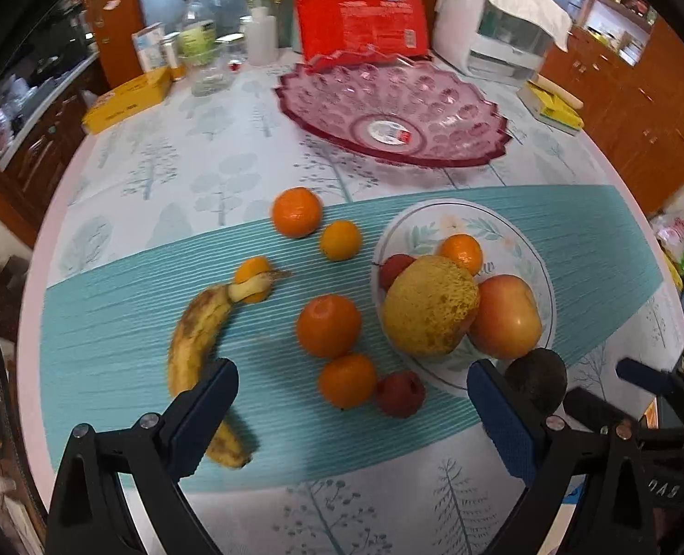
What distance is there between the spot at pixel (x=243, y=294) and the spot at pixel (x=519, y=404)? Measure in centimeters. 17.8 cm
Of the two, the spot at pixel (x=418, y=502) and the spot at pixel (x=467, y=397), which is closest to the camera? the spot at pixel (x=418, y=502)
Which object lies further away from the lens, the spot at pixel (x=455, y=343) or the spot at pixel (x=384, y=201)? the spot at pixel (x=384, y=201)
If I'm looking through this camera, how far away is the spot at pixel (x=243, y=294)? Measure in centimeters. 19.3 cm
